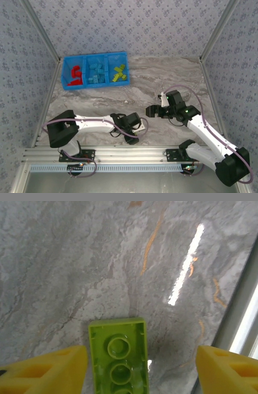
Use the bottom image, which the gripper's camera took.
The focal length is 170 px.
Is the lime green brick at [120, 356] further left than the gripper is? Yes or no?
yes
